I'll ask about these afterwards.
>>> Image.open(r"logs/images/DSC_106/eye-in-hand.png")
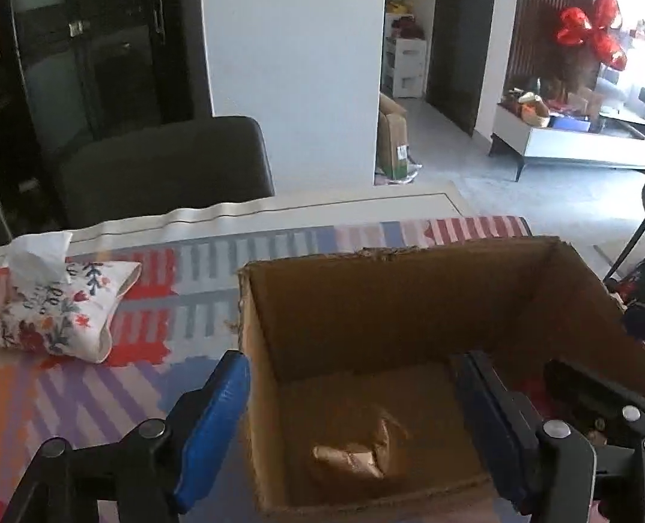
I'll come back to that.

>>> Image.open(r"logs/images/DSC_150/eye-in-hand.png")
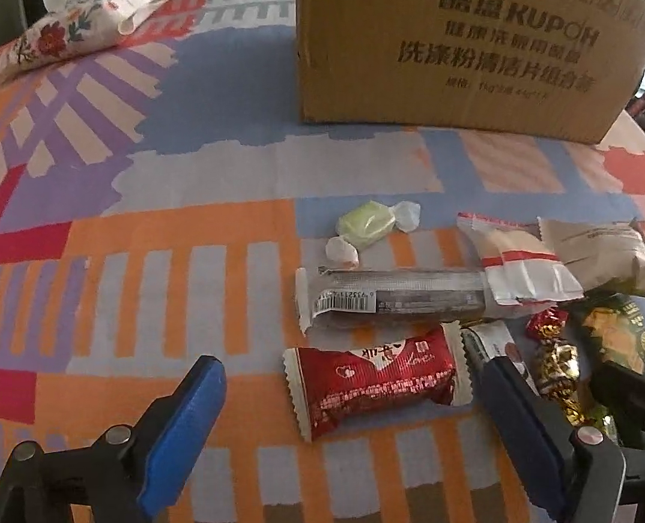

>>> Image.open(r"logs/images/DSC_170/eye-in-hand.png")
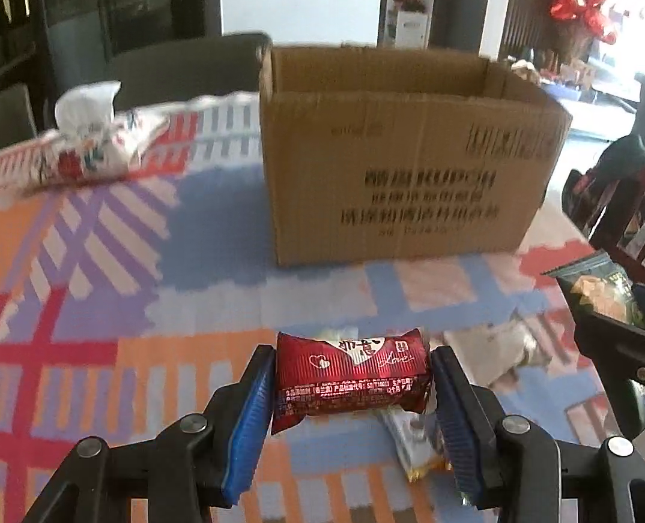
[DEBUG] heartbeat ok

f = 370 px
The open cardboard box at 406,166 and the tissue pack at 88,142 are 40.3 cm apart.
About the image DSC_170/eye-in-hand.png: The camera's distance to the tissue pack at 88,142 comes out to 39.2 cm.
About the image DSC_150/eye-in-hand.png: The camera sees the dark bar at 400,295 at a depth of 13.5 cm.
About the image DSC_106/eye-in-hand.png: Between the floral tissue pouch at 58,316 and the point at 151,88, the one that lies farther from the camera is the point at 151,88.
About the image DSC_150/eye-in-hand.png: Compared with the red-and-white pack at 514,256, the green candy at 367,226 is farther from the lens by 2.3 cm.
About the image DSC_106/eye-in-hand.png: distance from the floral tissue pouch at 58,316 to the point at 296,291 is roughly 27.7 cm
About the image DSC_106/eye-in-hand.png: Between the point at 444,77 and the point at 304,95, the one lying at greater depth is the point at 444,77.
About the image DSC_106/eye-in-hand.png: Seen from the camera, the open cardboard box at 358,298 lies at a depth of 25.0 cm.
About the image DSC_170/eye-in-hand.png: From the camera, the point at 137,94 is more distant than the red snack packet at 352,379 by 51.5 cm.
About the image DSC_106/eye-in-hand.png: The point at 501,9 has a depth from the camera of 177.6 cm.
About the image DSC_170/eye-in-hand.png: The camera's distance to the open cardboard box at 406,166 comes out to 24.4 cm.
